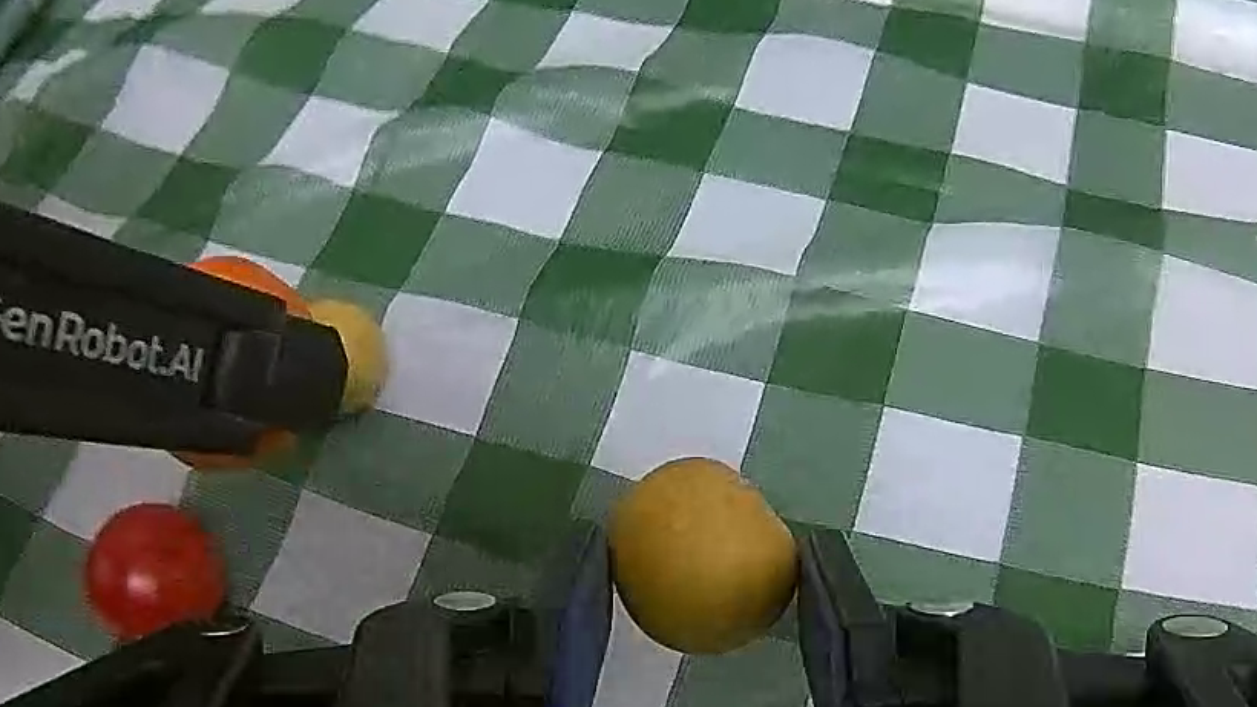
<question>Is it the tomato @ (x=149, y=560) or the matte yellow round fruit @ (x=702, y=554) that's closer to the camera?</question>
<answer>The matte yellow round fruit.</answer>
<question>How far from the tomato @ (x=149, y=560) is the matte yellow round fruit @ (x=702, y=554)?</question>
<answer>About 5.5 in.</answer>
<question>Before the grasp: does the matte yellow round fruit @ (x=702, y=554) fit within a 0.3 in grip aperture? (yes/no)</question>
<answer>No.</answer>
